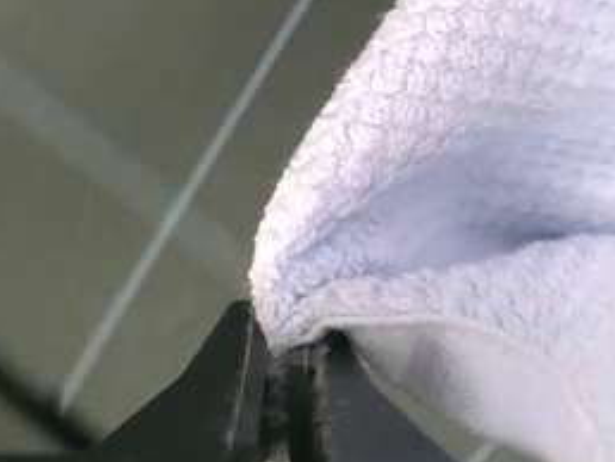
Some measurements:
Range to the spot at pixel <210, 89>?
25 centimetres
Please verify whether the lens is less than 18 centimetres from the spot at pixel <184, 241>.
no
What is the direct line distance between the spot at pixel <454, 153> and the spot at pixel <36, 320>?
17 centimetres
